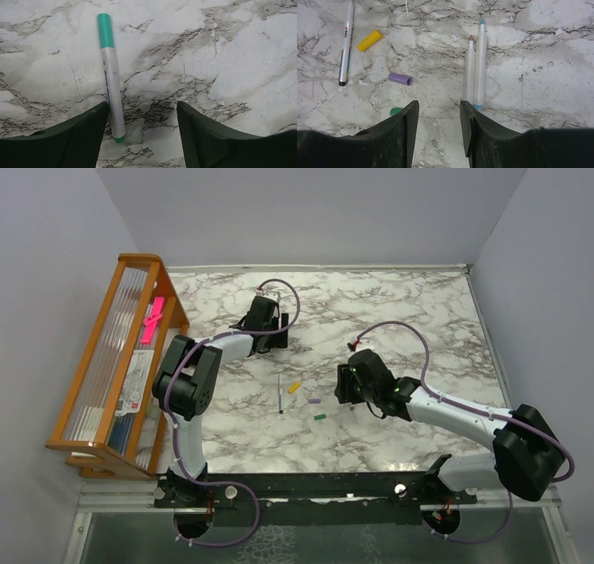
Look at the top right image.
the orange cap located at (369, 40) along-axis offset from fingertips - 10.5 cm
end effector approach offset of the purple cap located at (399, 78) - 6.1 cm
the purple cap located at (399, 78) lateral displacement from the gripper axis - 5.7 cm left
